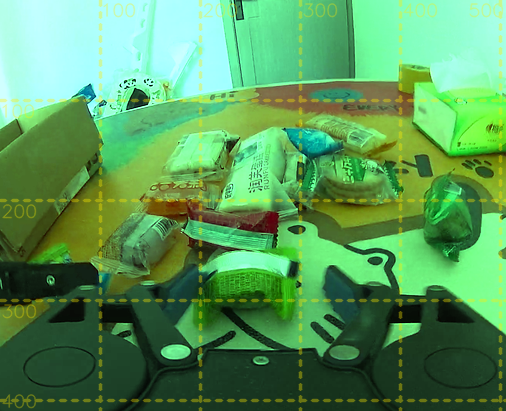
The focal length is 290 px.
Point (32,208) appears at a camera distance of 8.2 inches.
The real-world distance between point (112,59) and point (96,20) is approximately 13.1 inches.
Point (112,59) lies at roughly 65.6 inches from the camera.
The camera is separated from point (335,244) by 7.3 inches.
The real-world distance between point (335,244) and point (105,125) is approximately 20.4 inches.
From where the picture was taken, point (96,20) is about 58.2 inches away.
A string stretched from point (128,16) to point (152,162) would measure 72.2 inches.
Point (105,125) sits 20.2 inches from the camera.
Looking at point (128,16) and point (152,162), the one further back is point (128,16).
